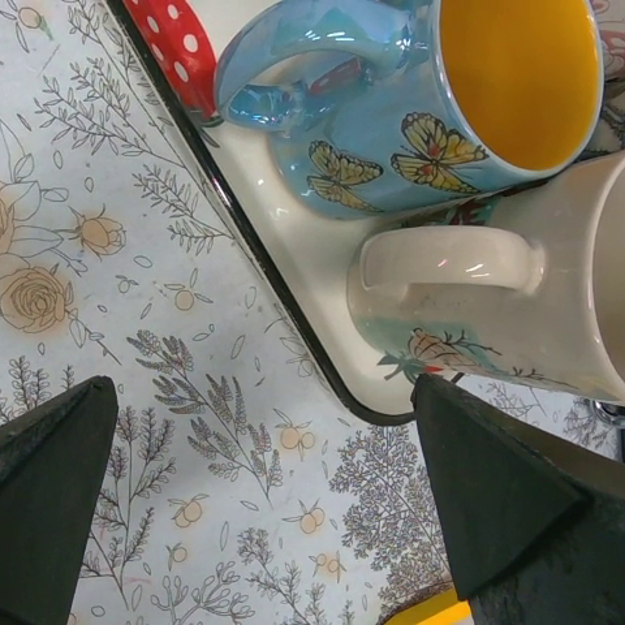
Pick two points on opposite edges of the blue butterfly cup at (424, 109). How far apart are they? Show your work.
True size ≈ 14.3 cm
Opposite edges: (219, 109), (598, 109)
Apparent size = 598 - 219 = 379 px
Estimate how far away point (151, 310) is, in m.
0.253
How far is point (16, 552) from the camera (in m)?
0.092
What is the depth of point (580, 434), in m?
0.394
